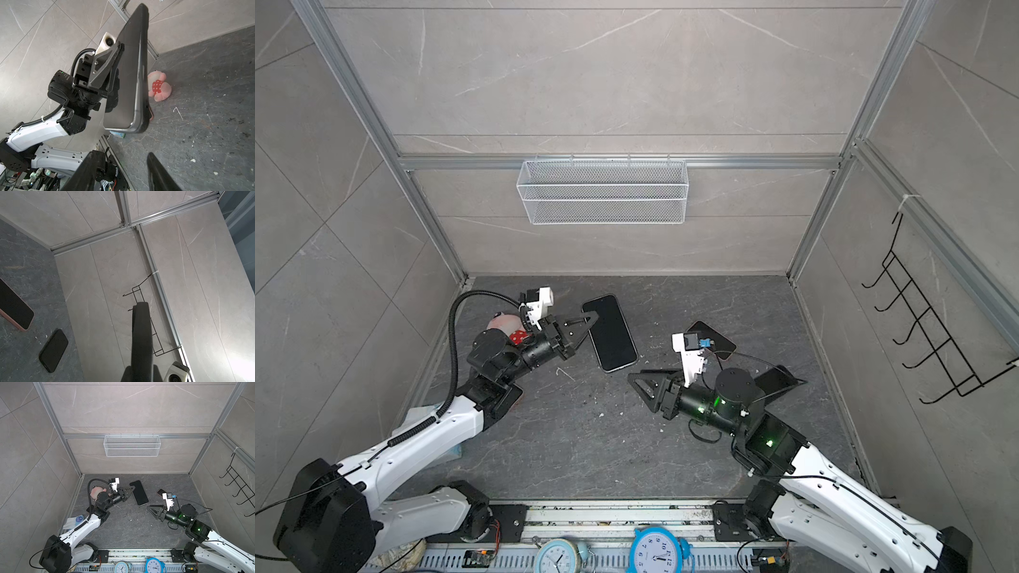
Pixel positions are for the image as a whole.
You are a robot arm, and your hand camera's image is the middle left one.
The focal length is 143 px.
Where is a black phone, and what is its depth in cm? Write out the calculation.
Pixel: (53, 351)
Opposite edges: (44, 367), (62, 331)
Size in the image = √((62 - 44)² + (367 - 331)²) = 40 px
True size ≈ 14.6 cm
Depth = focal length × true size / size in the image = 143 × 14.6 / 40 = 52.2 cm
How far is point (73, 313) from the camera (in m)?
0.765
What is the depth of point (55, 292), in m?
0.645
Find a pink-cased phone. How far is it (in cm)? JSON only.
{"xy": [5, 303], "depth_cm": 38.1}
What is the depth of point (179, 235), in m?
0.789
